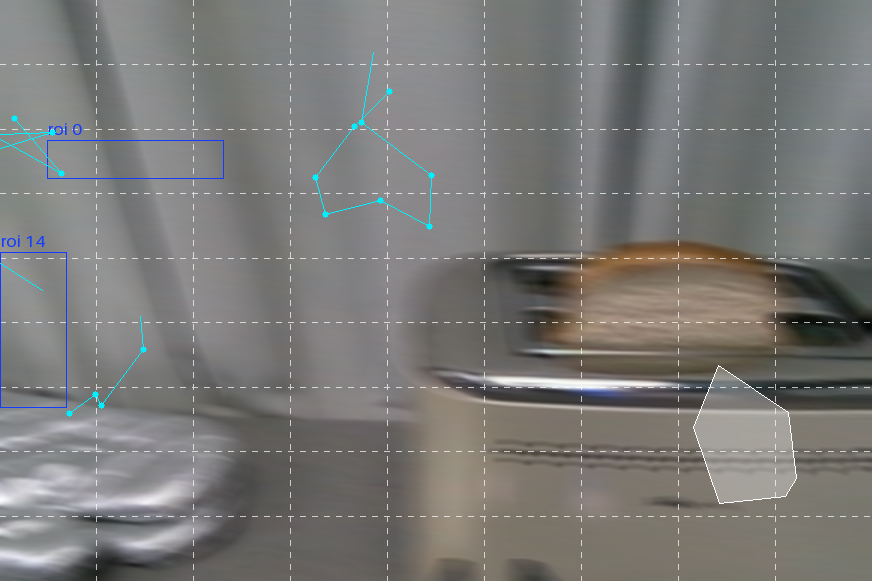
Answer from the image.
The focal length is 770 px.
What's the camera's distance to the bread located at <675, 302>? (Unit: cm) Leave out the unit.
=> 33.1
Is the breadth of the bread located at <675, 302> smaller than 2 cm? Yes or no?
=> no
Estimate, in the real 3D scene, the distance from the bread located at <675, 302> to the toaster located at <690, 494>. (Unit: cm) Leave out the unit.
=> 8.4
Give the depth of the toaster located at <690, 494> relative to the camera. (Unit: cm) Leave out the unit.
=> 33.9
